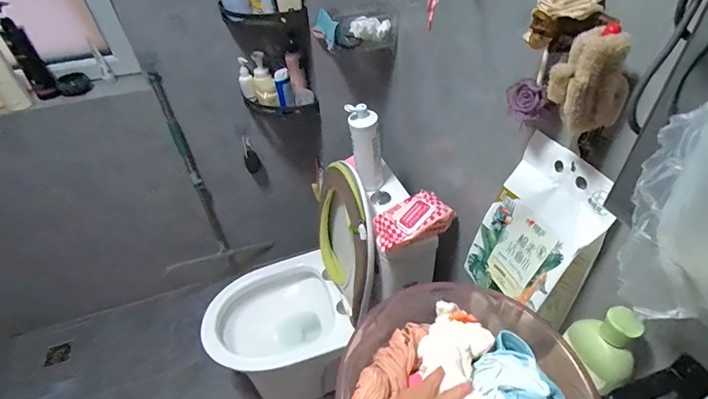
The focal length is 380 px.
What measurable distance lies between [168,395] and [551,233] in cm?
147.1

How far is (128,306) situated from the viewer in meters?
1.634

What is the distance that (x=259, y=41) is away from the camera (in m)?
1.165

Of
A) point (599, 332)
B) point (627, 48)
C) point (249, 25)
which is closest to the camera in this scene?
point (627, 48)

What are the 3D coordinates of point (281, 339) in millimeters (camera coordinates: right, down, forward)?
(-261, 500, 1356)

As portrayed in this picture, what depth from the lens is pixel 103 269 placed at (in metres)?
1.548

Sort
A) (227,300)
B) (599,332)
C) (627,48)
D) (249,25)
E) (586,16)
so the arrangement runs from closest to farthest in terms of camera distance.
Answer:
(627,48)
(586,16)
(599,332)
(249,25)
(227,300)

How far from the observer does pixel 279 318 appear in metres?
1.355

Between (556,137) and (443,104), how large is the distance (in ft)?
1.828

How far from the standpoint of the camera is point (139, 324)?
160.9 centimetres

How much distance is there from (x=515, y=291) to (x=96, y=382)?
5.213ft

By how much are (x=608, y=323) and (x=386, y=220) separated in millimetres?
499

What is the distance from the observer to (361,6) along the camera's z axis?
1.098 metres

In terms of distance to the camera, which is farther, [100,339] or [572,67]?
[100,339]

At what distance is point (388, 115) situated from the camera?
1.227 m

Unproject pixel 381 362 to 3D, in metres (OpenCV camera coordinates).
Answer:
(0.040, 0.238, 0.553)

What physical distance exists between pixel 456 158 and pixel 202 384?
124.2 centimetres

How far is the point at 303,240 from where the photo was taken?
6.375ft

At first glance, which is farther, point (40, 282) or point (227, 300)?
point (40, 282)

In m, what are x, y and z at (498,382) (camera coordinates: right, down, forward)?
(0.199, 0.253, 0.523)

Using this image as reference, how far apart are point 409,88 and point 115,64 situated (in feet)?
3.756

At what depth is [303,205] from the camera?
6.148ft

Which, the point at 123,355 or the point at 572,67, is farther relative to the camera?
the point at 123,355
